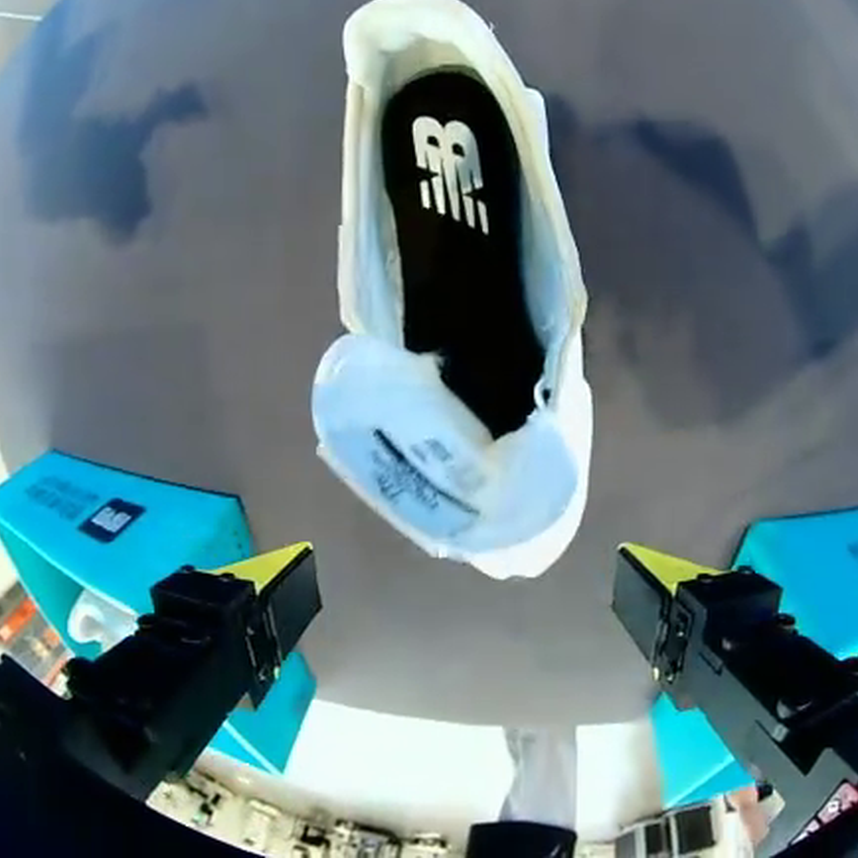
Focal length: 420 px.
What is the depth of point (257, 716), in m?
0.26
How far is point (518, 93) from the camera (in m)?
0.11
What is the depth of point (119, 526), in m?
0.24
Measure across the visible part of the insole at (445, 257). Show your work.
Physical span ≈ 5.5 cm
Edges: (402, 263), (518, 248)
Span in pixels = √((518 − 402)² + (263 − 248)²) = 117 px
